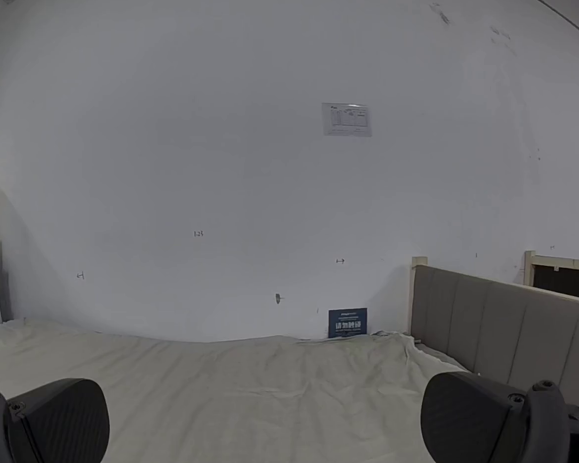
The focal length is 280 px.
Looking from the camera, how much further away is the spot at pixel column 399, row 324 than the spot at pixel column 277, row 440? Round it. about 72 cm
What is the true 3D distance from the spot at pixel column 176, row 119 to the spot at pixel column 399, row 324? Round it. about 141 cm
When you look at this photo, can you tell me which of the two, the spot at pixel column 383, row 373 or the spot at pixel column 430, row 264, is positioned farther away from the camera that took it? the spot at pixel column 430, row 264
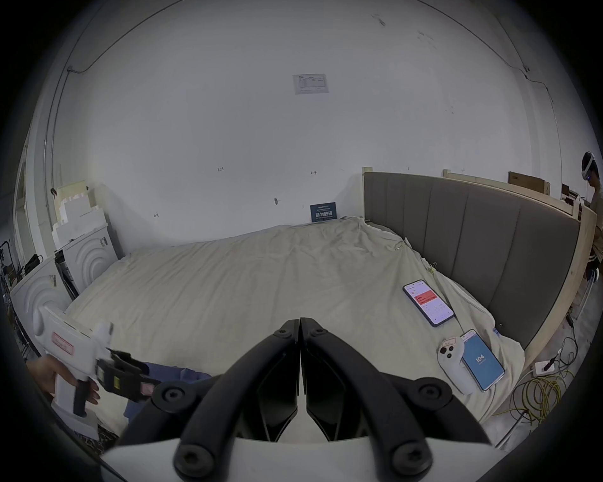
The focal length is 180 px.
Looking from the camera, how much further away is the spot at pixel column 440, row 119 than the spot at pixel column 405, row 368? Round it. about 73 cm
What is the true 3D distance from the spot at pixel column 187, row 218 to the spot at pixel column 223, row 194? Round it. about 35 cm
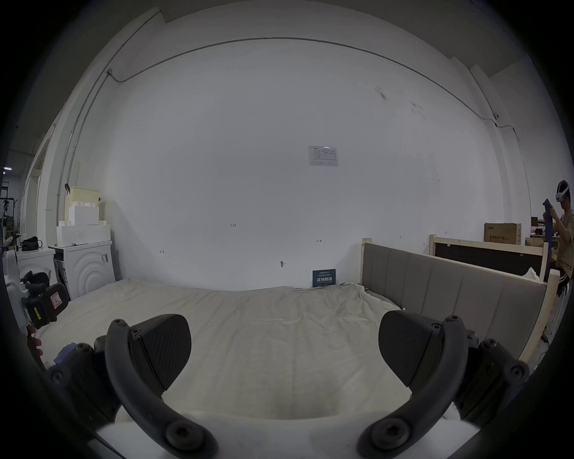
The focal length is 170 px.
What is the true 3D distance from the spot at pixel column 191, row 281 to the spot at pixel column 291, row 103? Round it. about 166 cm
